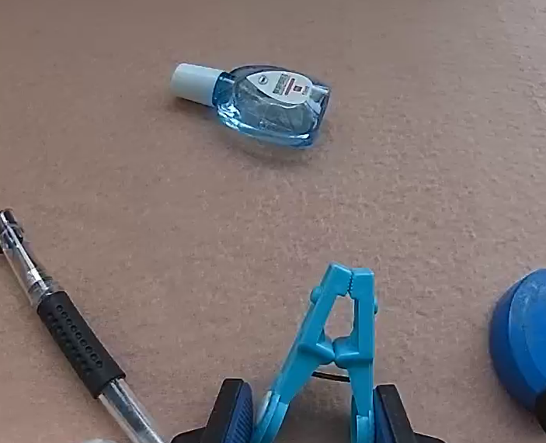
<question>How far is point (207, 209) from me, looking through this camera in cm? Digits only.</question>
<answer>15.0</answer>
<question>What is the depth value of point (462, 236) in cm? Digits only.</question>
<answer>15.7</answer>
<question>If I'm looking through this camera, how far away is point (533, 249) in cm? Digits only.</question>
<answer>15.8</answer>
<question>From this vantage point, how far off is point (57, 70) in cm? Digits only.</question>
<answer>17.3</answer>
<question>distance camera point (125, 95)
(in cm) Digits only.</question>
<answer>17.0</answer>
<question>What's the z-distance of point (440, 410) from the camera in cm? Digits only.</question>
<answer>12.6</answer>
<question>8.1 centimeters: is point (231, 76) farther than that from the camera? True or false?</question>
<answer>true</answer>
